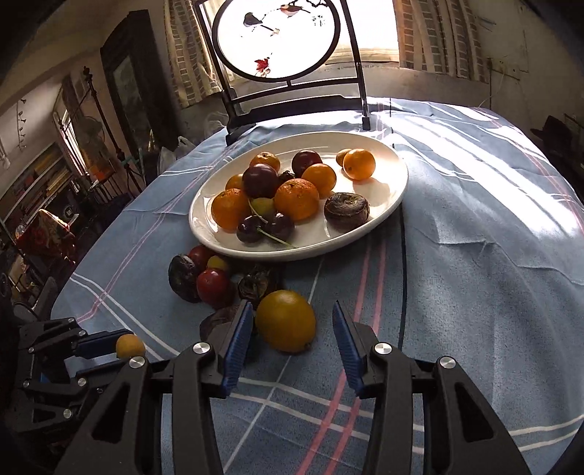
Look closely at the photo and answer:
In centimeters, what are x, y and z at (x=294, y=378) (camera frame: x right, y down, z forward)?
(0.1, 8.2, 12.6)

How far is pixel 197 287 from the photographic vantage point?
17.1cm

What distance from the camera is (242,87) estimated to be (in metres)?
1.09

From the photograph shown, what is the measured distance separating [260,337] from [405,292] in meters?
0.11

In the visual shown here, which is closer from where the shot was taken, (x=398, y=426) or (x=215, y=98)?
(x=398, y=426)

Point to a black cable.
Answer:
(404, 263)

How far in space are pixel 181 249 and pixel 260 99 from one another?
1246 millimetres

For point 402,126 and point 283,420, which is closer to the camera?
point 283,420

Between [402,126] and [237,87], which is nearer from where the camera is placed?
[402,126]

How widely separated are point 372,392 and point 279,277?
124 millimetres

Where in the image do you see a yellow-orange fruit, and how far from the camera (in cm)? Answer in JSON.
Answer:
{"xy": [285, 320], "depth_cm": 12.9}

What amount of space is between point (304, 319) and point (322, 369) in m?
0.04

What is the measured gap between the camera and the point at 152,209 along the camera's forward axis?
361 millimetres

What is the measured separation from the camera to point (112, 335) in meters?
0.12

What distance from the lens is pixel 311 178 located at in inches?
9.01

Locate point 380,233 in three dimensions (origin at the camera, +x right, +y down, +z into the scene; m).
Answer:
(0.079, -0.014, 0.193)

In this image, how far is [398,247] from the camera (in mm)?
176

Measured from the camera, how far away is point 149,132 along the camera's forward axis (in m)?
1.27

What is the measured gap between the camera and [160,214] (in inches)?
13.35
